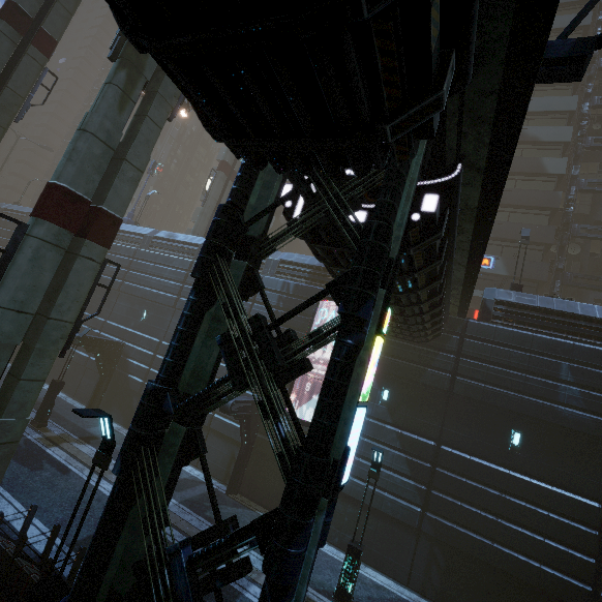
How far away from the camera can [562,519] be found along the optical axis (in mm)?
12875

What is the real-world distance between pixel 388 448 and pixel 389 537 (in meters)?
3.64

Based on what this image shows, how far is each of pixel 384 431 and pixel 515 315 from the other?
330 inches

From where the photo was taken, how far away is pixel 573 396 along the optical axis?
13684 millimetres

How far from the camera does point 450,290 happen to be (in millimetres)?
11624

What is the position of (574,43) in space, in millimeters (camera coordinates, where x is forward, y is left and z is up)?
(3874, -3360, 3159)

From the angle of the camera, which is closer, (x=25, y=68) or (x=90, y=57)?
(x=25, y=68)

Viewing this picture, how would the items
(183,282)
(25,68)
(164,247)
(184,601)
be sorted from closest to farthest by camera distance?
1. (184,601)
2. (25,68)
3. (183,282)
4. (164,247)

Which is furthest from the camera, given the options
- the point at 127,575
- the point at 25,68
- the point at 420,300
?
the point at 25,68

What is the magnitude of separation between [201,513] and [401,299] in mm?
13112

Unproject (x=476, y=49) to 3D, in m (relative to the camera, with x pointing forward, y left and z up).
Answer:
(3.95, -2.18, 3.13)

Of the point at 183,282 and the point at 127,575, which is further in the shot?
the point at 183,282

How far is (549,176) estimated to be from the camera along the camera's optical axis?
2552cm

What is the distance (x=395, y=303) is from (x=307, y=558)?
723 cm

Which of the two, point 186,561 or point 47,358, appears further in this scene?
point 47,358

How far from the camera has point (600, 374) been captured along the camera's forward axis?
13533 mm

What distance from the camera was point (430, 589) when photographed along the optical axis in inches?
552

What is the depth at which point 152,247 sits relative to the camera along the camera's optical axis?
1052 inches

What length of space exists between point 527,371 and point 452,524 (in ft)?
23.9

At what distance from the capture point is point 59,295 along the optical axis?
32.6 ft

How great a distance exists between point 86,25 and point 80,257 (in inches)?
4020

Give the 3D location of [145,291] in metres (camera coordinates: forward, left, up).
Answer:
(24.74, 11.49, 0.78)

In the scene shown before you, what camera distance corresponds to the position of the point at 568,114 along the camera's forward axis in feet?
86.1
